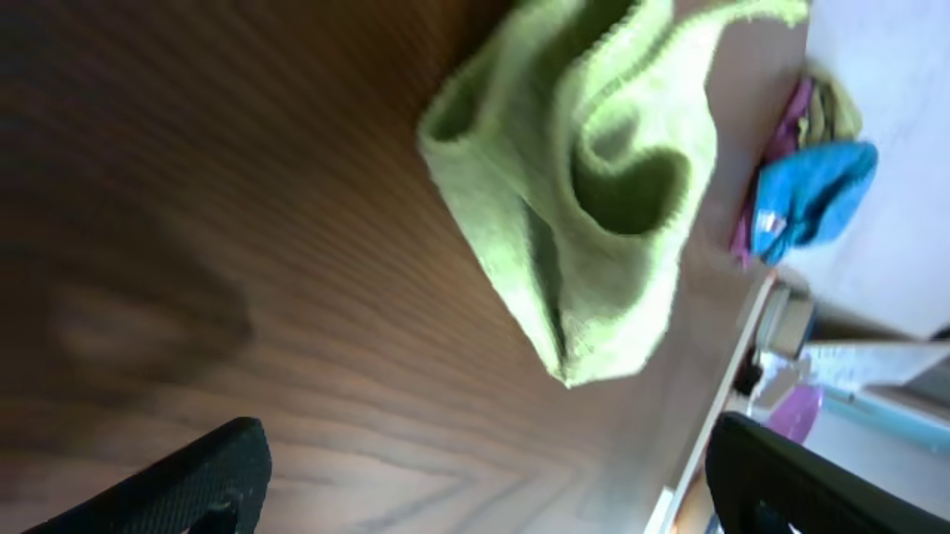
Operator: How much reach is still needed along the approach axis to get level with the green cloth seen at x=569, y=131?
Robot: Estimated 5.0 centimeters.
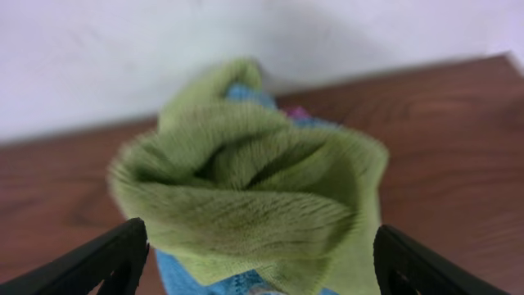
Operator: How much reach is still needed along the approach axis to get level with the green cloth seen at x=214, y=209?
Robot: Estimated 3.9 centimeters.
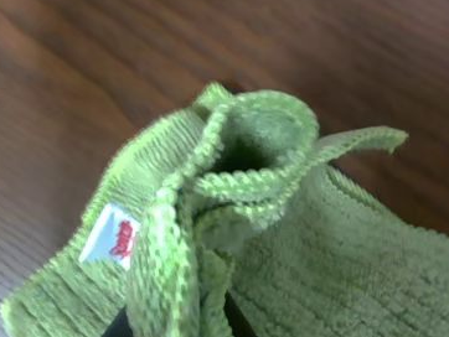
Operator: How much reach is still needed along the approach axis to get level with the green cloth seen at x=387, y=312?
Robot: Estimated 2.7 centimeters.
